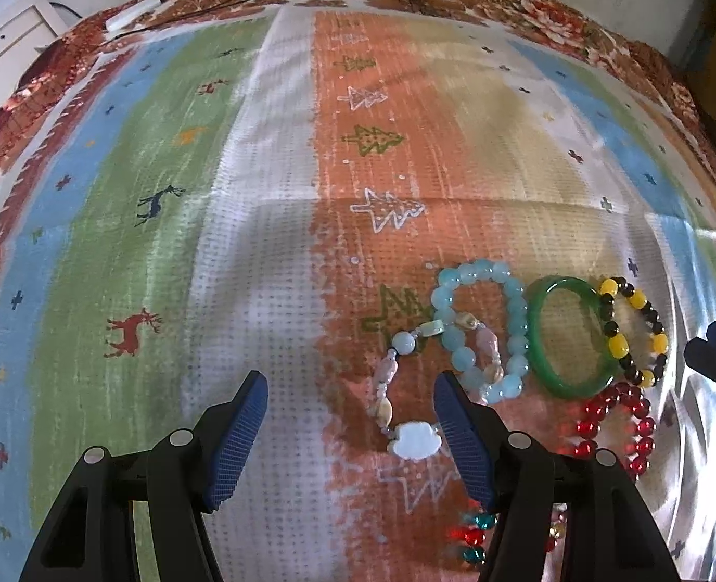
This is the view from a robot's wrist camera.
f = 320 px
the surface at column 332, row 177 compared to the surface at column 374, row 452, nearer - the surface at column 374, row 452
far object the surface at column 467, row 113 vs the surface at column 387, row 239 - the surface at column 467, row 113
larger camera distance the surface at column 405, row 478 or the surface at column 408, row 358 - the surface at column 408, row 358
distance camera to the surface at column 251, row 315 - 14.2 centimetres
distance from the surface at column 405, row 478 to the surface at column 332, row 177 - 16.6 centimetres
